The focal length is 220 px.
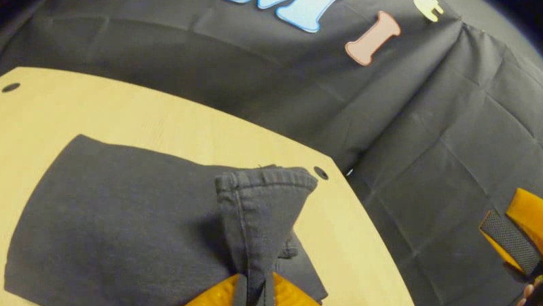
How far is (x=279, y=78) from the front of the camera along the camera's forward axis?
26.12 inches

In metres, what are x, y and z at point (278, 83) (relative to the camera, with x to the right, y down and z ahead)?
(0.025, -0.256, 0.679)

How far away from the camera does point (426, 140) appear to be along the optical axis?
0.65 metres

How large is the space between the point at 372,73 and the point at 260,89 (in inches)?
16.98

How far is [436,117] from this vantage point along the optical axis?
2.153ft

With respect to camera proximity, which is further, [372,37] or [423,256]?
[372,37]

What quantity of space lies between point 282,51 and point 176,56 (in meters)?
0.30

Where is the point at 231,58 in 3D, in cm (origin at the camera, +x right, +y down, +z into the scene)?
(-10.6, -30.4, 55.3)

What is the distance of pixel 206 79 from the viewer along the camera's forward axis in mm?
574

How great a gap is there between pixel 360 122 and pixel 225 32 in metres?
0.61

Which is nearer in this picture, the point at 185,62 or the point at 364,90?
the point at 185,62

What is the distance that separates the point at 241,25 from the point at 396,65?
60.8 centimetres

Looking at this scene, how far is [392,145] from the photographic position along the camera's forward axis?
0.71 metres

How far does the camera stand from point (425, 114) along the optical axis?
0.68 metres

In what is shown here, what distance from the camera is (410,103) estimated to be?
0.73 metres

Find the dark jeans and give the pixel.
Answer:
(119, 236)

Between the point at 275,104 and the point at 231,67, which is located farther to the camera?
the point at 275,104

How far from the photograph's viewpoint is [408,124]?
70.5 cm

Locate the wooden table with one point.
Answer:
[30,114]
